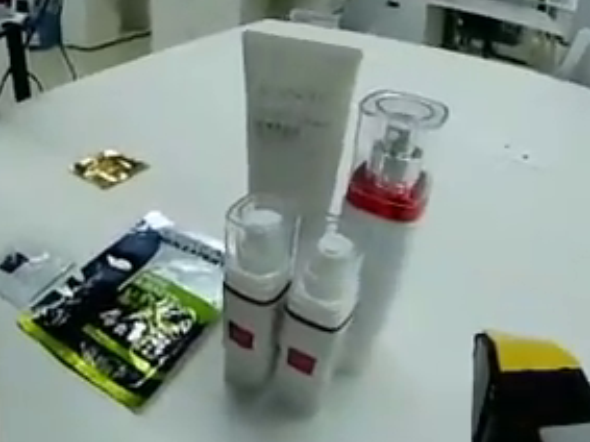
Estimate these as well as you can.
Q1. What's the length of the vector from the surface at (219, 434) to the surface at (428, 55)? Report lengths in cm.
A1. 98.2 centimeters

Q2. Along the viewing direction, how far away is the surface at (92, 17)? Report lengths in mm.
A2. Estimated at 3181 millimeters.

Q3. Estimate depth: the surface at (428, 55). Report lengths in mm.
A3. Estimated at 980 millimeters.

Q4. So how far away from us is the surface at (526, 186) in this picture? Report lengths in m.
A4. 0.480 meters or so.

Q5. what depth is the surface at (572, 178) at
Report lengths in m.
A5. The depth is 0.507 meters.

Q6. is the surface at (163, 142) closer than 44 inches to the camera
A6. Yes

